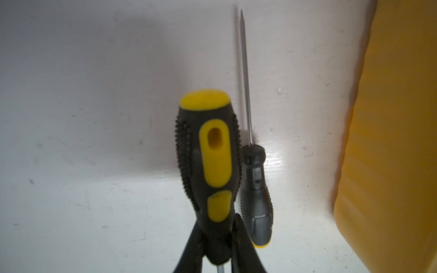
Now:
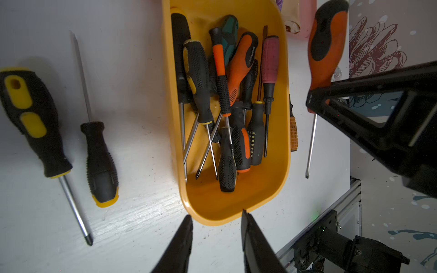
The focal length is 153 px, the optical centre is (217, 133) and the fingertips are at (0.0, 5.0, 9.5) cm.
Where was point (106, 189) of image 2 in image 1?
[264, 234]
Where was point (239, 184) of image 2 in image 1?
out of view
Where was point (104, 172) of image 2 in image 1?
[263, 217]
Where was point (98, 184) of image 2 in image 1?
[257, 229]
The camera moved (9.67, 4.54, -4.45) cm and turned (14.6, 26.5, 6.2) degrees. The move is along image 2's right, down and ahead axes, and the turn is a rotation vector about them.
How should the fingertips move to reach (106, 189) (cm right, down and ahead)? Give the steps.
In image 1: (264, 234)
Lens distortion: small
Corrected for the turn = (264, 234) rotated by (-14.6, -26.5, -6.2) degrees = (209, 291)
Disparity in x = 209 − 106 = 103 px
Pixels from centre = 209 − 217 = -8 px
Depth = (focal length × move right − pixels from centre × move ahead) / disparity = (153 × 9.67 − (-8) × (-4.45)) / 103 = (1479.51 − 35.6) / 103 = 1443.91 / 103 = 14.0 cm
Right of the camera ≈ -10.2 cm
Down from the camera ≈ 4.8 cm
From the fingertips = (right, down, depth) − fingertips = (-10.2, 4.8, 14.0) − (0.0, 5.0, 9.5) = (-10.2, -0.2, 4.5) cm
Between the fingers? no
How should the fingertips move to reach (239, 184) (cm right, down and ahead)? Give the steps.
In image 1: out of view, so can't triangulate
Depth by eye ≈ 21.8 cm
Right of the camera ≈ 3.1 cm
Down from the camera ≈ 6.7 cm
From the fingertips = (right, down, depth) − fingertips = (3.1, 6.7, 21.8) − (0.0, 5.0, 9.5) = (3.1, 1.7, 12.3) cm
Between the fingers? no
